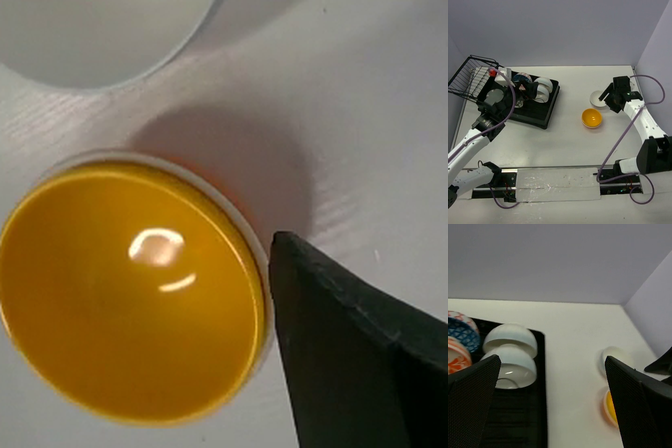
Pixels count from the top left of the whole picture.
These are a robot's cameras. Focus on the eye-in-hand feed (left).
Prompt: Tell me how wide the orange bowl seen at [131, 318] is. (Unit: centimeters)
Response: 11.1 centimeters

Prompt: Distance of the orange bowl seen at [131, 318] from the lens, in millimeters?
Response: 290 millimeters

